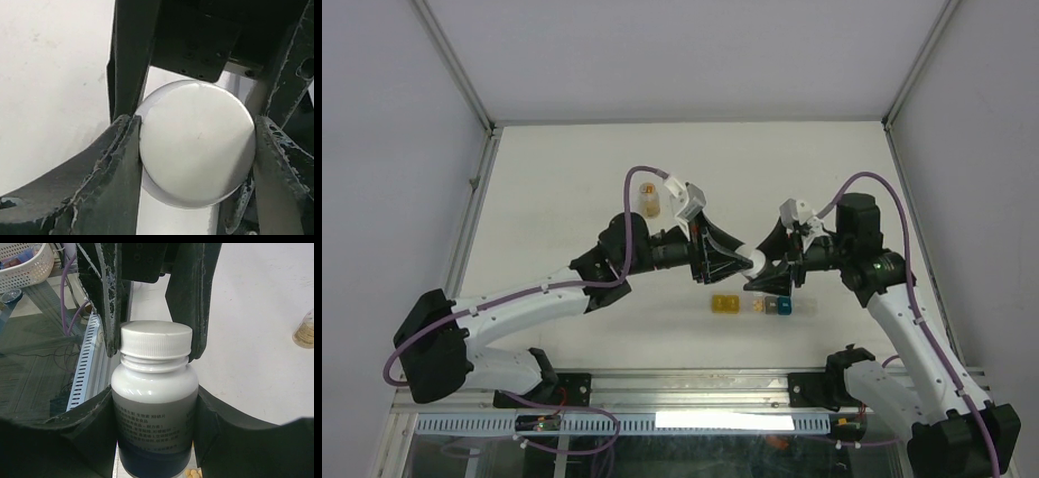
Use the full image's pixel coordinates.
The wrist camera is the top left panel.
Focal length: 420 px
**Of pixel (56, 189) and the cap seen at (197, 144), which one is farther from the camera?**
The cap seen at (197, 144)

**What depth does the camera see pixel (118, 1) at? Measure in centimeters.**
About 16.5 cm

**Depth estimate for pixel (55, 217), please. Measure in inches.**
About 2.6 in

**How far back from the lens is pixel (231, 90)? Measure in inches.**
About 23.0 in

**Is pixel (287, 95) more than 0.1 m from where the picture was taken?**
Yes

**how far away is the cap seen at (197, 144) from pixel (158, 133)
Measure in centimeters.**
About 1.3 cm

